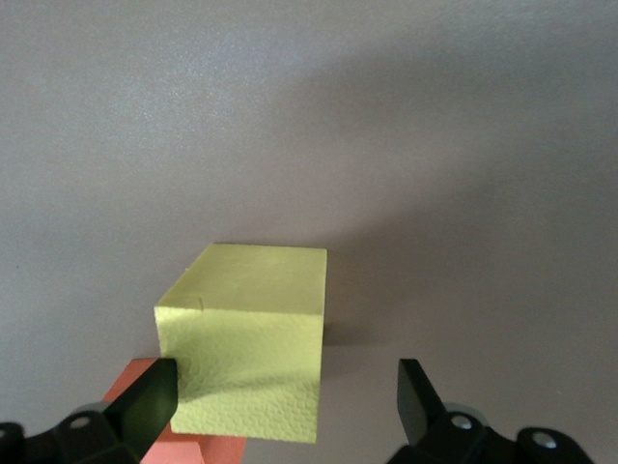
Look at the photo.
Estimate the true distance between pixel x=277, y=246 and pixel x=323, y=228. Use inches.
1.0 inches.

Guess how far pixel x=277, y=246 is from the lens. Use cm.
18.9 centimeters.

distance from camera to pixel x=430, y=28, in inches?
6.0 inches.

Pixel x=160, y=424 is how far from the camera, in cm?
13.4 centimeters.

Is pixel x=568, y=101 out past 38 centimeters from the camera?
No.

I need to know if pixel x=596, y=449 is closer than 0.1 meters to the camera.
No.

